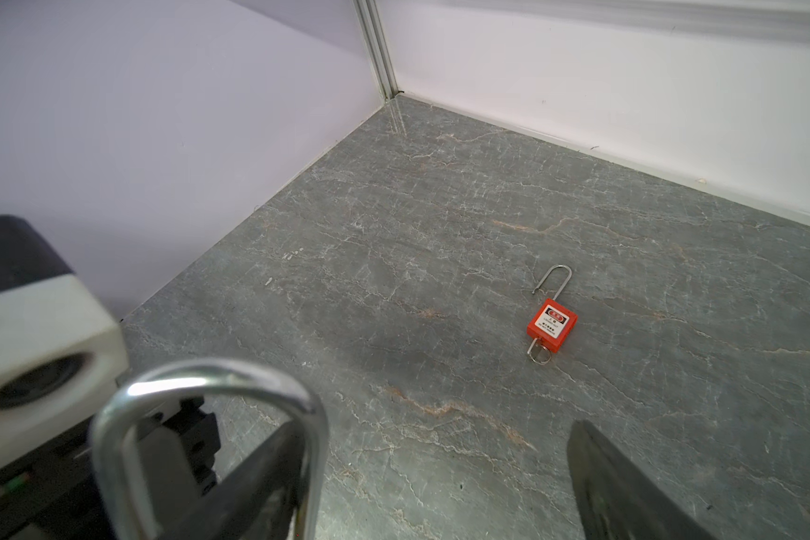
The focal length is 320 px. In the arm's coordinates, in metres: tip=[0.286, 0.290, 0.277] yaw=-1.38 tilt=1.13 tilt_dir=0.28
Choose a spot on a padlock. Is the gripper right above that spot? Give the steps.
Padlock: pixel (550, 325)
Where the gripper would land: (485, 491)
Offset right in the image ≈ 0.089 m
Offset up in the image ≈ 0.143 m
Image right, in the arm's axes = (cos(yaw), sin(yaw)) = (cos(-1.38), sin(-1.38)) = (0.190, -0.982)
Image up, in the arm's axes = (-sin(yaw), cos(yaw)) = (0.982, 0.190)
Move = offset right × image right + offset up × image up = 0.089 × (0.190, -0.982) + 0.143 × (0.982, 0.190) = (0.157, -0.060) m
New position = tip + move = (0.286, 0.290) + (0.157, -0.060) = (0.443, 0.230) m
Distance to move = √(0.157² + (-0.060)²) = 0.168 m
Lined up (within 0.02 m)? 0.168 ≥ 0.02, so no
